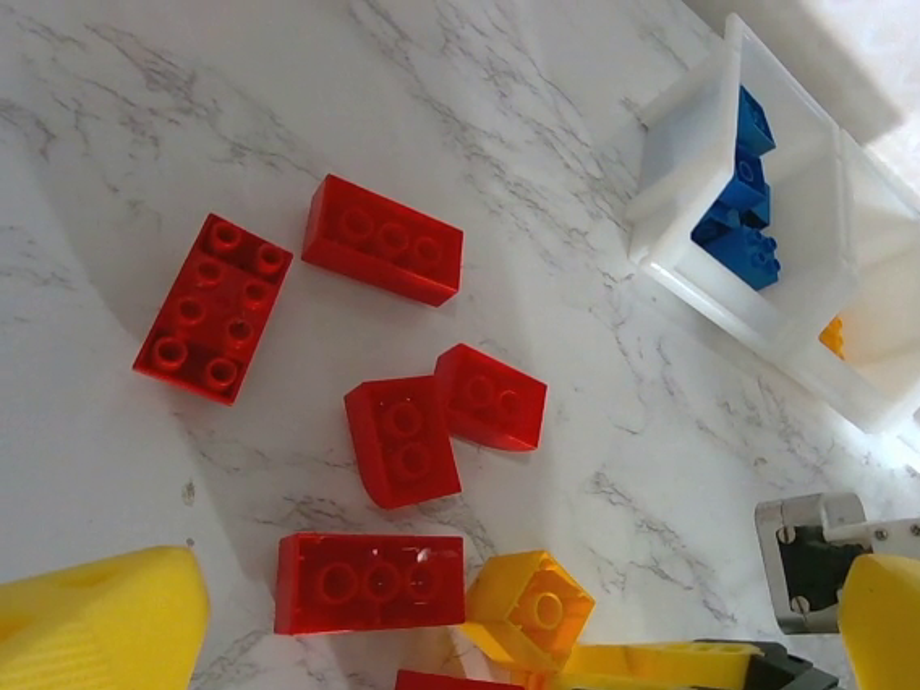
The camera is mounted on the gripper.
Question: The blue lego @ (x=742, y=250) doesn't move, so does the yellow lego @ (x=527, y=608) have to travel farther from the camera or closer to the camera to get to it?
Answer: Farther

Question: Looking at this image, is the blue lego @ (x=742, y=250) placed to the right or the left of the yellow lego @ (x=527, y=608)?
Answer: Right

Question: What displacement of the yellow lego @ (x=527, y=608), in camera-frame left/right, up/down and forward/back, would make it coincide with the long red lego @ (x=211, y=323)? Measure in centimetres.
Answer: 10.6 cm left; 10.2 cm up; 1.9 cm back

